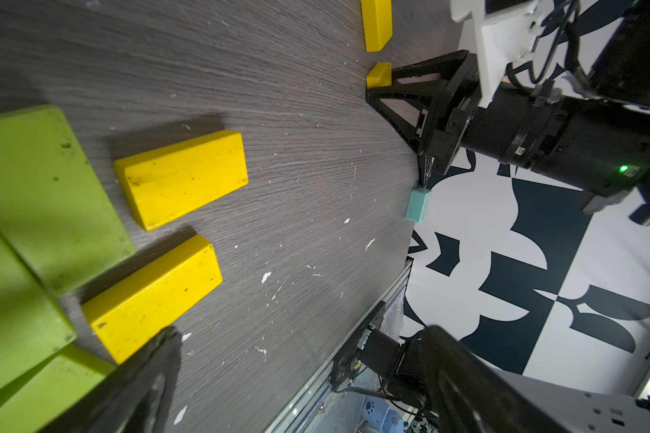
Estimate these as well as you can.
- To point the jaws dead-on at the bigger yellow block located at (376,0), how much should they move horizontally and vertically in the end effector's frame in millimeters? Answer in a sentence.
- In its own frame, the gripper should go toward the bigger yellow block located at (376,0) by 68 mm to the right and 133 mm up.
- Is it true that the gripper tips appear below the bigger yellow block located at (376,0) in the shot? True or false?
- True.
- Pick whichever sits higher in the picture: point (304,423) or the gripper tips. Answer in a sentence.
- In the picture, the gripper tips appear higher than point (304,423).
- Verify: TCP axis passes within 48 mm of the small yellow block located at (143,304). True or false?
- false
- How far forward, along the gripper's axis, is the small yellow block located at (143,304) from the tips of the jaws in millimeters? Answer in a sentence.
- The forward distance from the fingertips along the gripper's pointing direction to the small yellow block located at (143,304) is 25 mm.
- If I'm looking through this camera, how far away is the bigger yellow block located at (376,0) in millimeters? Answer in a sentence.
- The distance from the camera to the bigger yellow block located at (376,0) is 214 mm.
